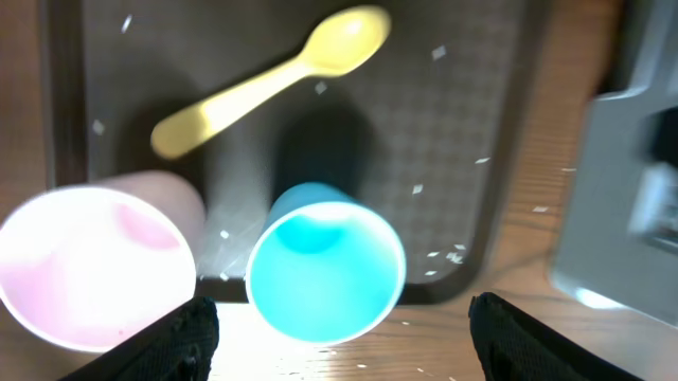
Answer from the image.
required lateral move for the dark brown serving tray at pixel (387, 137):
Right
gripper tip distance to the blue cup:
0.138 m
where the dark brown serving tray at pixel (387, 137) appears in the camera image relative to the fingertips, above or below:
Above
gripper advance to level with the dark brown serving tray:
0.163 m
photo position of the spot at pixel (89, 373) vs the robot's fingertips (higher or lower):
Lower
